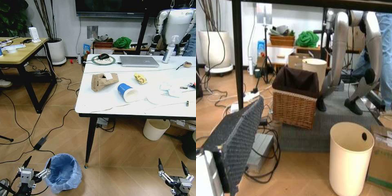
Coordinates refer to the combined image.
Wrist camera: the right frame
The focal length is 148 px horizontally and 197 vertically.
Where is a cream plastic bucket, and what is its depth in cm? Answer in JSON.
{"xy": [350, 159], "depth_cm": 69.0}
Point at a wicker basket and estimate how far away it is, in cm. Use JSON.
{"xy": [295, 103], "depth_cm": 102.7}
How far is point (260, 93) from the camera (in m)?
1.882
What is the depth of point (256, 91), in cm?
178.5
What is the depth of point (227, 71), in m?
2.440
